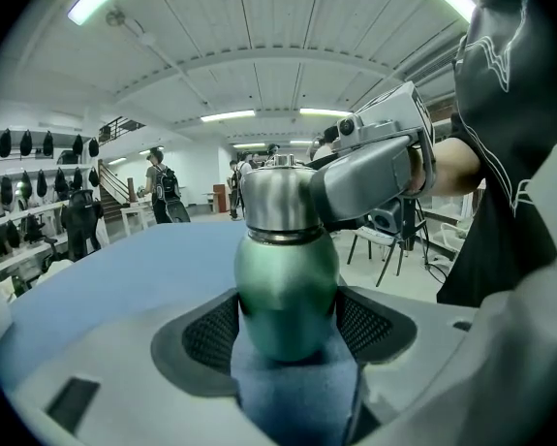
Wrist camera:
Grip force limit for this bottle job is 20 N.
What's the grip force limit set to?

20 N

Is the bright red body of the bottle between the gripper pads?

The bottle is between the pads, but its body is green, not red.

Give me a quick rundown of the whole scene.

A bottle is upright between the gripper's two dark textured pads, with a blue surface behind it. Someone on the right in dark clothing has a grey device at their hand, reaching toward the bottle. Behind that is a big white room with strip lights, people standing around, shelves of dark items on the left and a staircase.

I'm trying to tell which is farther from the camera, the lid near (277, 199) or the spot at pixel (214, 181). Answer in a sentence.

The spot at pixel (214, 181) is farther.

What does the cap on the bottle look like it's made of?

It looks like brushed metal, probably stainless steel.

